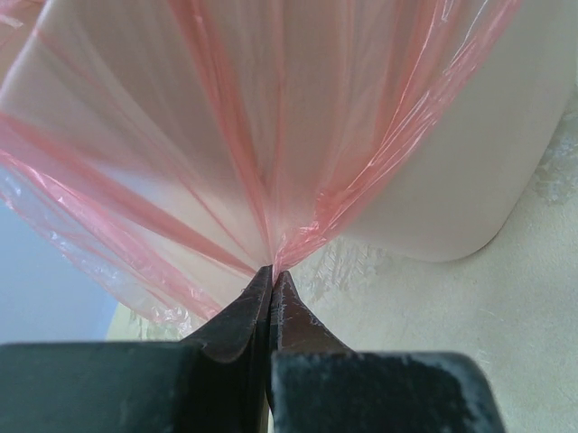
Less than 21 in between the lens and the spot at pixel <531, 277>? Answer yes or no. Yes
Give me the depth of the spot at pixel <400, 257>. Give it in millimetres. Maybe 284 mm.
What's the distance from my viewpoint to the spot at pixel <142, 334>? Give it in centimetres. It's roughly 50.3 cm from the lens.
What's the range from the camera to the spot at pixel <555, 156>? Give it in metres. Depth: 0.231 m.
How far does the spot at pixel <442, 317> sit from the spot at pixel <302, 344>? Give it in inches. About 8.3 in, straight-line.
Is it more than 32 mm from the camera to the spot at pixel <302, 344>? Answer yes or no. Yes
